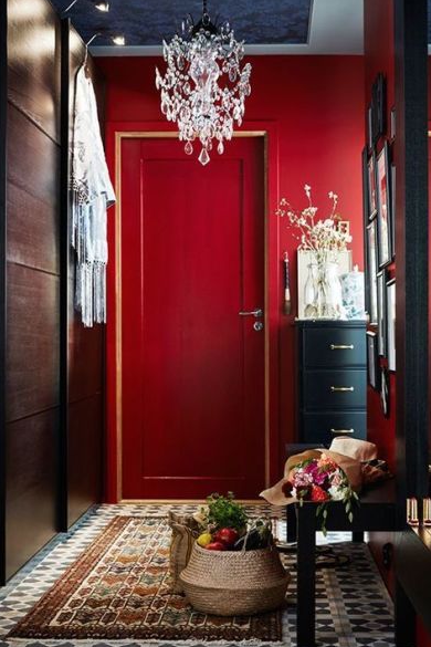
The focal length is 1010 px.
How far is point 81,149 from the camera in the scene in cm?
533

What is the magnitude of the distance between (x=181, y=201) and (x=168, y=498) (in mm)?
1840

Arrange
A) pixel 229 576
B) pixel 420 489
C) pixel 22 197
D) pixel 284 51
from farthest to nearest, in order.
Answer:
1. pixel 284 51
2. pixel 22 197
3. pixel 229 576
4. pixel 420 489

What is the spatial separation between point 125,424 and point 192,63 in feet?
7.74

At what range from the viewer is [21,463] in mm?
4345

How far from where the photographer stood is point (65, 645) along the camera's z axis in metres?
3.42

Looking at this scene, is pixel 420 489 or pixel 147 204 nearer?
pixel 420 489

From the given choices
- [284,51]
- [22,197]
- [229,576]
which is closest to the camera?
[229,576]

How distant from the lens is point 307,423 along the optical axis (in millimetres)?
5556

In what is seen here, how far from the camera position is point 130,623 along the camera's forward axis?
12.0 ft

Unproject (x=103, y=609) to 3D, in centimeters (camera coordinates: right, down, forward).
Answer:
(-42, 108, 383)

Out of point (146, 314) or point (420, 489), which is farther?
point (146, 314)

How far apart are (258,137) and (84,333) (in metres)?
1.70

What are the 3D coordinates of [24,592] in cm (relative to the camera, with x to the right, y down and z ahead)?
(-77, 108, 408)

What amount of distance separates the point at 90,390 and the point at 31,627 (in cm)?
238

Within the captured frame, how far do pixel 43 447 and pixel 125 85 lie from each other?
2.59 meters

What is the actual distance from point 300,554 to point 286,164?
3.34 m

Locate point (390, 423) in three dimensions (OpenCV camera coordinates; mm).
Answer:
(706, 401, 4103)

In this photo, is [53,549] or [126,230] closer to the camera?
[53,549]

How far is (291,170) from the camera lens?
20.6 feet

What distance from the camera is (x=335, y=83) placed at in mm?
6255

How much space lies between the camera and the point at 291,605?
3.86 meters

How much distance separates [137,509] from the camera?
19.9ft
